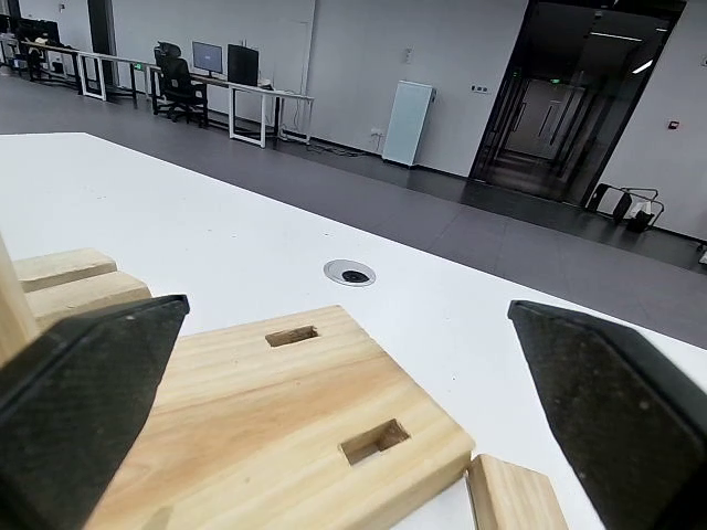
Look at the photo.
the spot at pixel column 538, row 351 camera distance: 8cm
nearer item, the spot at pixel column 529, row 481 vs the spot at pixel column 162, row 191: The spot at pixel column 529, row 481
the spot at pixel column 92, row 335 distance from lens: 6cm
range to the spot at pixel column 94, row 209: 35cm
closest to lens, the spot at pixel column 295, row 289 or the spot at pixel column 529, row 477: The spot at pixel column 529, row 477
